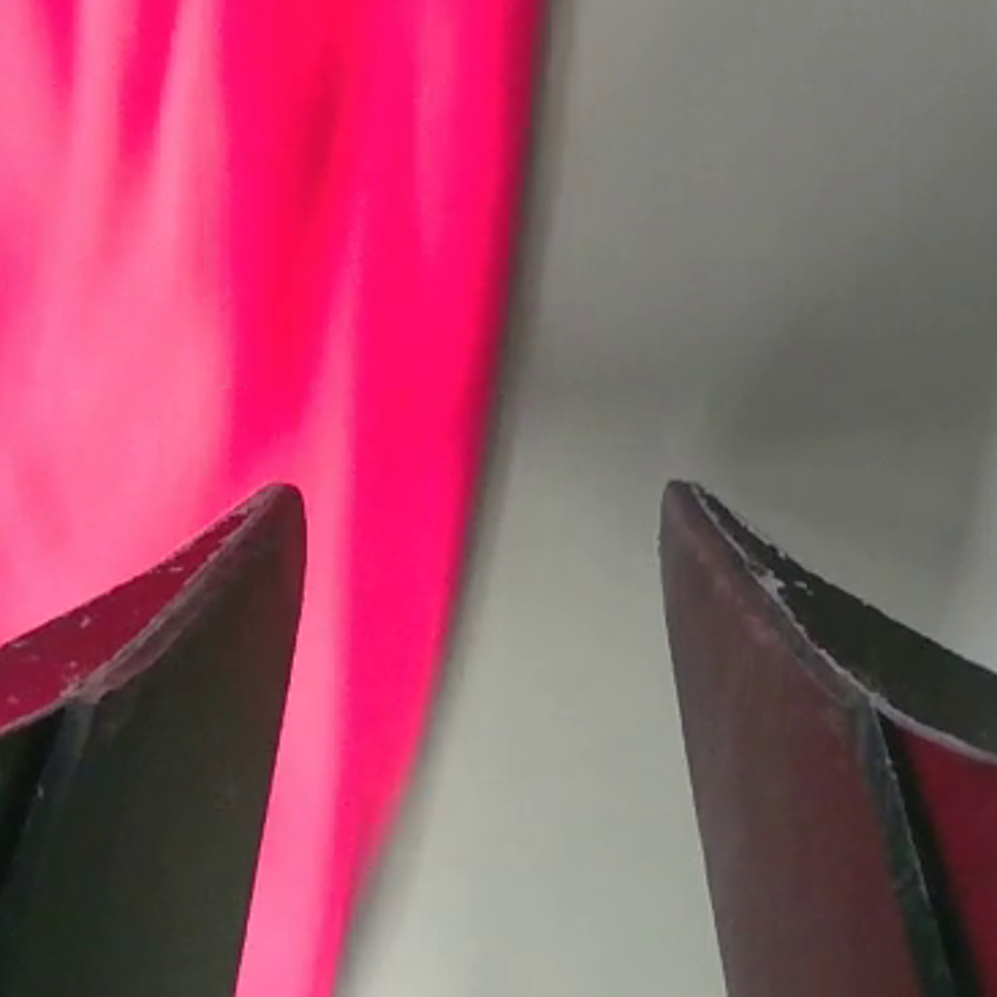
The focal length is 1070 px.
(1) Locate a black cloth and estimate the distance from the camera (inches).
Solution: Not in the image
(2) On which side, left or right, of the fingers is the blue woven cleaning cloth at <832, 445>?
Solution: No blue woven cleaning cloth in view
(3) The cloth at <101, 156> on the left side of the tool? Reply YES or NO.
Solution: YES
